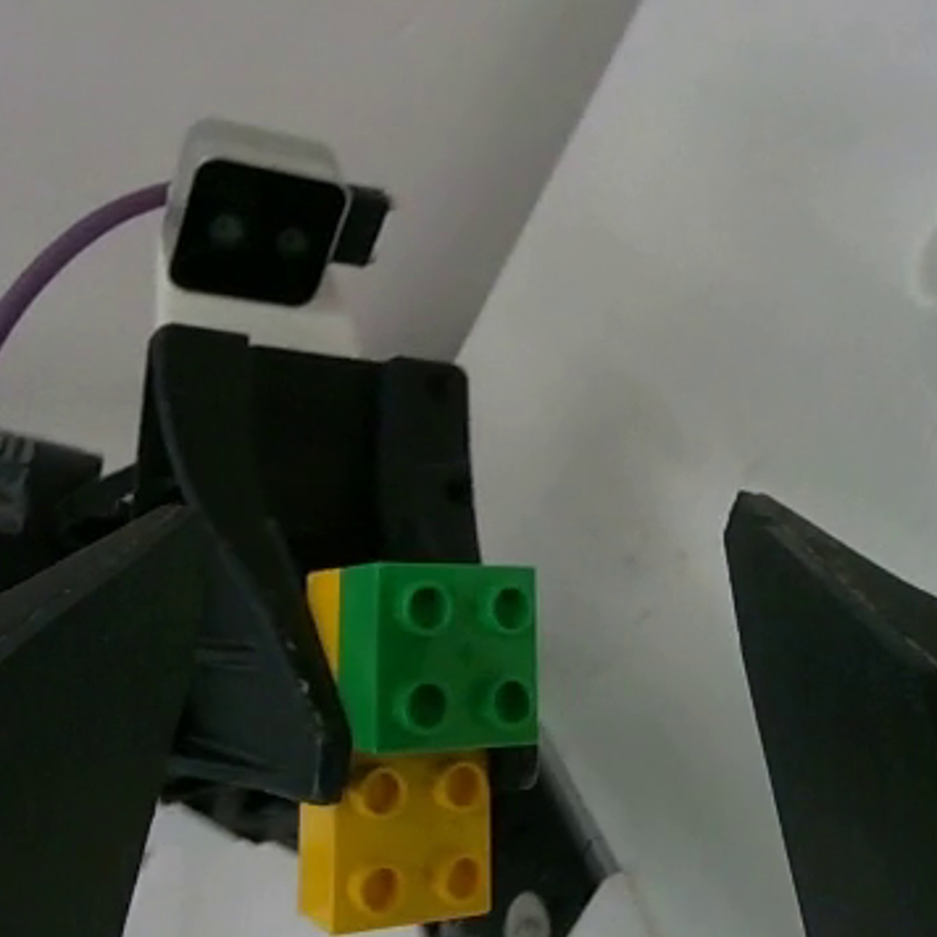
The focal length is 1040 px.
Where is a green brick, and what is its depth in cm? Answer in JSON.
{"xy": [435, 635], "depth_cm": 17.8}
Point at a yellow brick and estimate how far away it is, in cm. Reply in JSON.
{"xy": [396, 854], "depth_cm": 18.4}
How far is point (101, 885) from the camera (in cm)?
11.0
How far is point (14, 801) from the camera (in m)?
0.091
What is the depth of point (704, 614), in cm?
41.4
